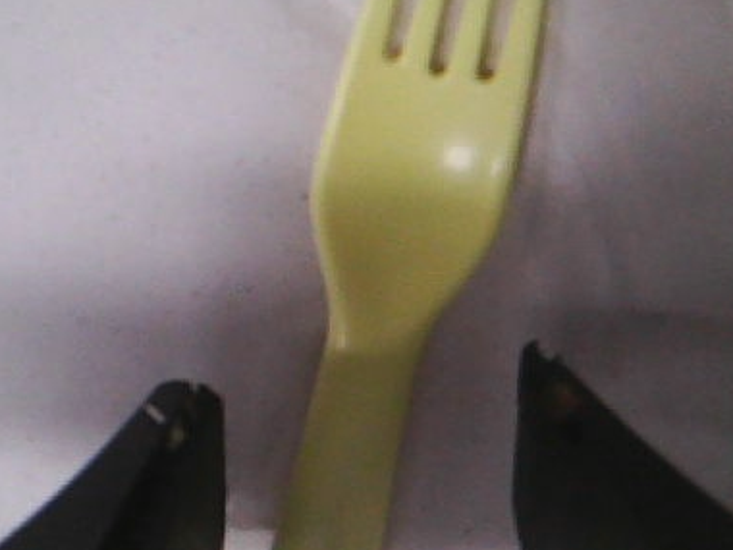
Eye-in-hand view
lens-to-spot at 132,452 distance - 9.5 centimetres.
viewer distance to the spot at 238,423 - 14.4 centimetres.
viewer distance to the spot at 151,207 - 13.6 centimetres.
depth of the spot at 373,56 - 12.3 centimetres.
the spot at 664,95 z-depth - 12.0 centimetres.
3D distance between the spot at 238,423 and the spot at 373,56 - 5.8 centimetres.
the spot at 215,105 z distance from camera - 13.2 centimetres.
